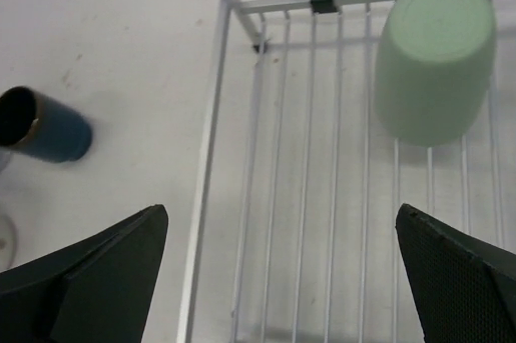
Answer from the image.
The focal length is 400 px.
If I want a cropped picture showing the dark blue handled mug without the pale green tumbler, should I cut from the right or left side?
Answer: right
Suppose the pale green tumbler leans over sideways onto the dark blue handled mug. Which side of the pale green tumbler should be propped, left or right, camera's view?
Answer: left
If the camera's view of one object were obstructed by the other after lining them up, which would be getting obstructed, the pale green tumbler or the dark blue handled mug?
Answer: the dark blue handled mug
